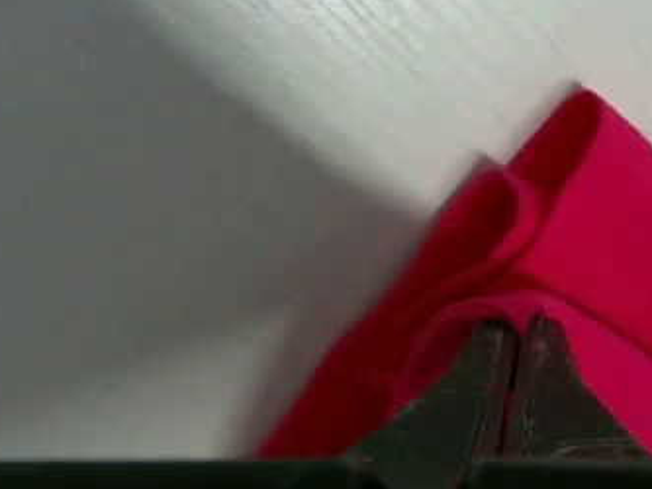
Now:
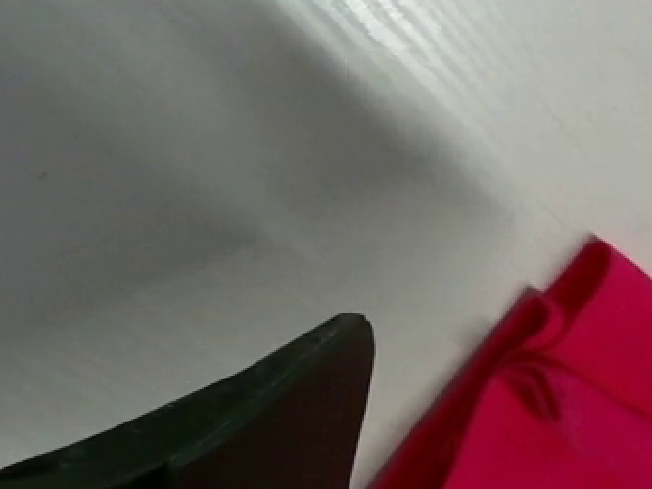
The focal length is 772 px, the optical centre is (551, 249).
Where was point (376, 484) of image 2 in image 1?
[283, 415]
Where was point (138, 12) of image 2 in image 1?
out of view
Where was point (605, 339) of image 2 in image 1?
[591, 228]
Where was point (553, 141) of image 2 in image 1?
out of view
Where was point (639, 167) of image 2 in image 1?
out of view
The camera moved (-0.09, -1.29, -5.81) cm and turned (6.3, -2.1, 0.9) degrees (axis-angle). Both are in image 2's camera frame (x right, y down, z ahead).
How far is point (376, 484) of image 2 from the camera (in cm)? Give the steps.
In image 1: (283, 415)
Lens distortion: small
Without the rotation = (283, 415) rotated by (-6.3, 2.1, -0.9) degrees = (310, 508)
Parallax in x = 310 - 376 = -66 px
Pixels from centre = 310 - 551 = -241 px
Depth = (focal length * move right - pixels from centre * move ahead) / parallax = (772 * (-0.09) - (-241) * (-5.81)) / (-66) = (-69.48 - 1400.21) / (-66) = -1469.69 / (-66) = 22.3 cm
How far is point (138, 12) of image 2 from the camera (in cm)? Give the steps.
In image 1: out of view, so can't triangulate
Estimated depth ≈ 13.8 cm
